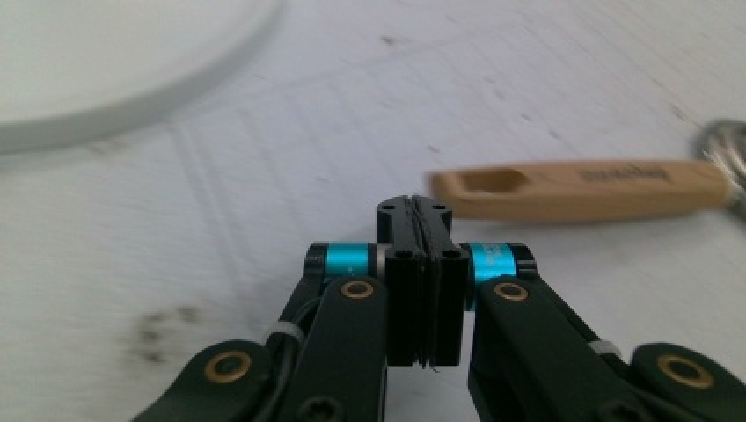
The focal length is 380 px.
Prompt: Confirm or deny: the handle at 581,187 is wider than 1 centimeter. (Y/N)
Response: Y

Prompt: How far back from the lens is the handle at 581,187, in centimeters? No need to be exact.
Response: 13

